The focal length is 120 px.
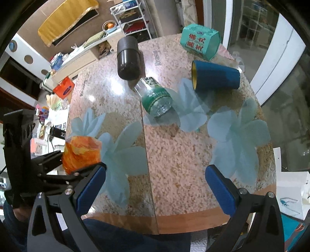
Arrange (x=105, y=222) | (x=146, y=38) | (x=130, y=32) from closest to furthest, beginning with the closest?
1. (x=105, y=222)
2. (x=130, y=32)
3. (x=146, y=38)

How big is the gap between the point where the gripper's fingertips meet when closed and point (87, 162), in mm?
92

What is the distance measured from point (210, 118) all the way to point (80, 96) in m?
0.460

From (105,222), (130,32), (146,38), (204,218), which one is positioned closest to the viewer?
(204,218)

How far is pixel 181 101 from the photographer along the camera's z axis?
28.1 cm

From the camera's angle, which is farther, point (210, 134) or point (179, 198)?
point (210, 134)

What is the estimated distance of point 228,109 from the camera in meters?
0.247

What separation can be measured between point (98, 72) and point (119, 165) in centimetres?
38.5

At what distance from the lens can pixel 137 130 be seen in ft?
0.951

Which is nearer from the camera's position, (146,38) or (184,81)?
(184,81)

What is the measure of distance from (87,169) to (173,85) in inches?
10.89

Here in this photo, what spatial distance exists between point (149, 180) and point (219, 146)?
6.79 inches

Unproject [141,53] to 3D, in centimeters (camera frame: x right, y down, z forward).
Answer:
(-5.4, -28.8, 36.8)

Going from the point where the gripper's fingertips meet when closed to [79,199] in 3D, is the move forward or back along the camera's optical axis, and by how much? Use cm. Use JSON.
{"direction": "back", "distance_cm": 7.0}

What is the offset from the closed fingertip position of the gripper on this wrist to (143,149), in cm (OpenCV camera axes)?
(-3.0, 0.5, 14.4)

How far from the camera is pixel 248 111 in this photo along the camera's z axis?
9.12 inches

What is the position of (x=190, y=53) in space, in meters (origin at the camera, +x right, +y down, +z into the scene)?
(0.112, -0.257, 0.318)

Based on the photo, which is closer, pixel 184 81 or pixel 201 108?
pixel 201 108

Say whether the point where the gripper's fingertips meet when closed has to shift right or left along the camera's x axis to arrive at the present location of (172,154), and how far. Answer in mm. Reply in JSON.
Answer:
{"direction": "right", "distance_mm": 34}

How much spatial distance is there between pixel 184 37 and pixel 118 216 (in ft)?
1.720

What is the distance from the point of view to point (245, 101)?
0.240m

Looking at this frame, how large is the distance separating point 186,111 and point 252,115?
0.589 ft

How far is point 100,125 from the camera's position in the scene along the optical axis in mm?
324

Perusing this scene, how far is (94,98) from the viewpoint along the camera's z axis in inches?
14.26

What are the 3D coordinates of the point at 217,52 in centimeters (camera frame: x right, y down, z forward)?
(20.8, -26.7, 29.7)

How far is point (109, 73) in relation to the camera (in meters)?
0.379

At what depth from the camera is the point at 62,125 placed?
74.5 centimetres
